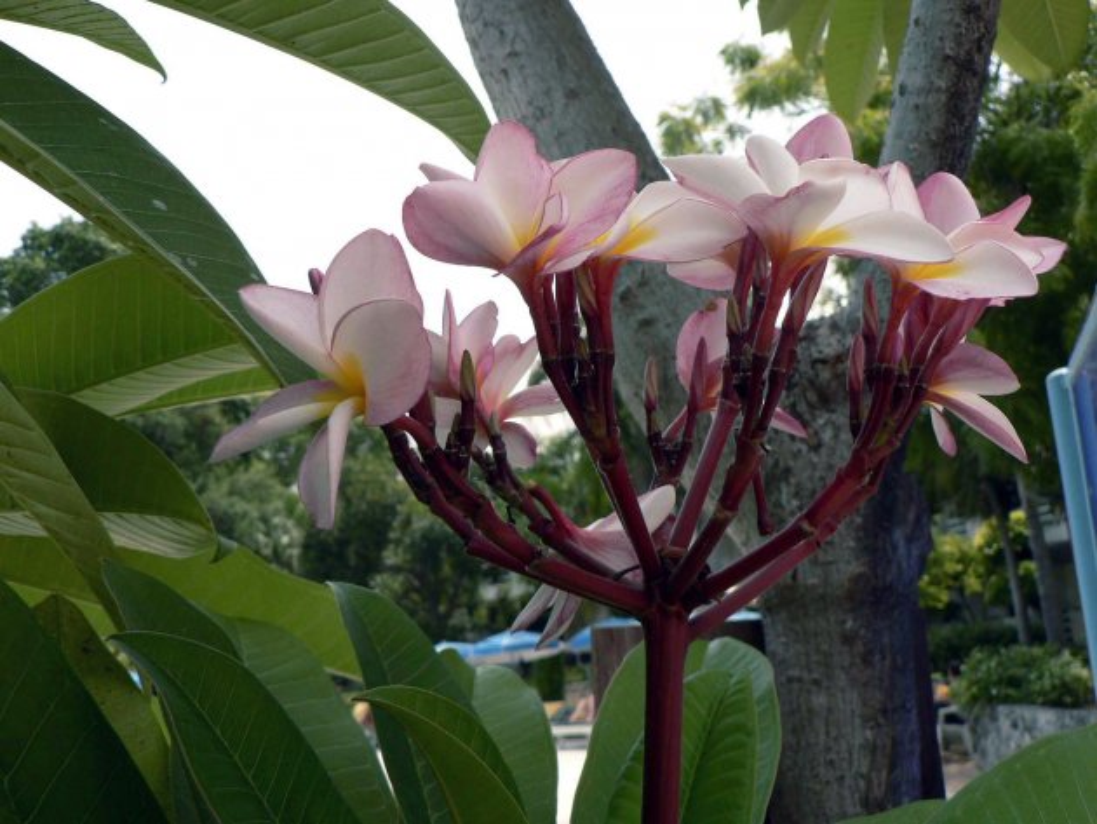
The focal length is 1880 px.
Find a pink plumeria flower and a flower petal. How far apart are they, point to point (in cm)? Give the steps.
Pink plumeria flower: at (347, 359), depth ≈ 53.5 cm
Flower petal: at (975, 274), depth ≈ 55.9 cm
Offset across the image ≈ 18.6 cm
Depth offset = 55.9 − 53.5 = 2.4 cm
Straight-line distance = √(offset across the image² + depth offset²) = √(18.6² + 2.4²) = 18.8 cm
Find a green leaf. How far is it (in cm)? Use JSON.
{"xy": [110, 690], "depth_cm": 67.6}
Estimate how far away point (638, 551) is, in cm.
53.7
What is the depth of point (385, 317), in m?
0.519
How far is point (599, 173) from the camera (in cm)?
54.5
